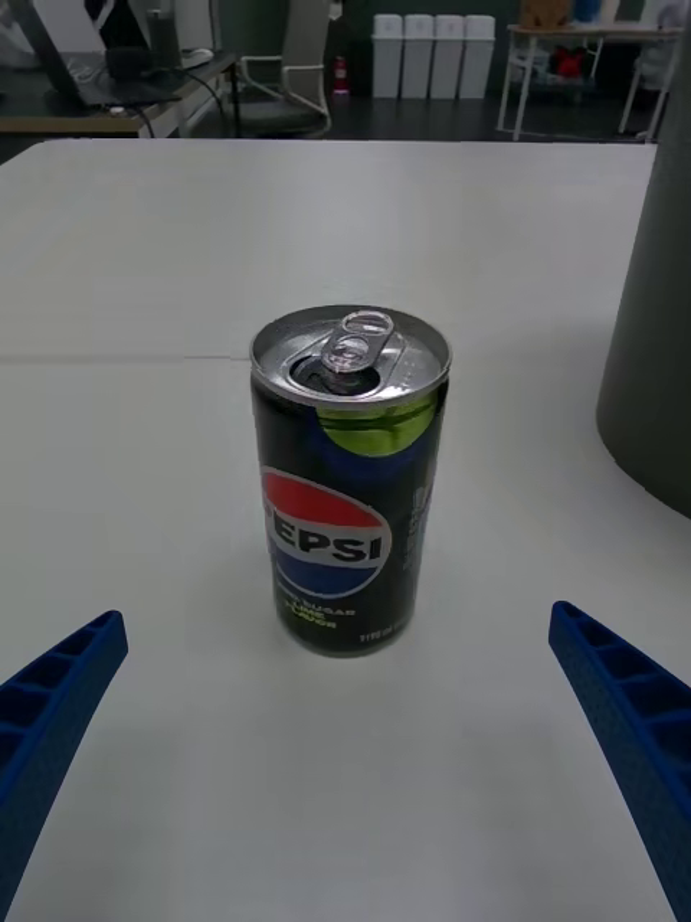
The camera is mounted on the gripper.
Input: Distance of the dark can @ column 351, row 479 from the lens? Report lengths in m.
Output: 0.139
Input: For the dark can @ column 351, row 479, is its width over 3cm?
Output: yes
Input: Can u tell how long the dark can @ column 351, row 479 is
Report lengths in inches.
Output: 4.5
